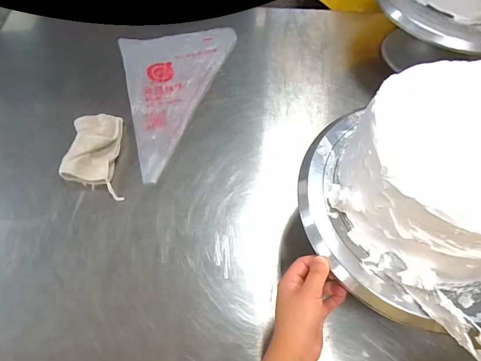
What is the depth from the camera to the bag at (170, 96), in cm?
62.7
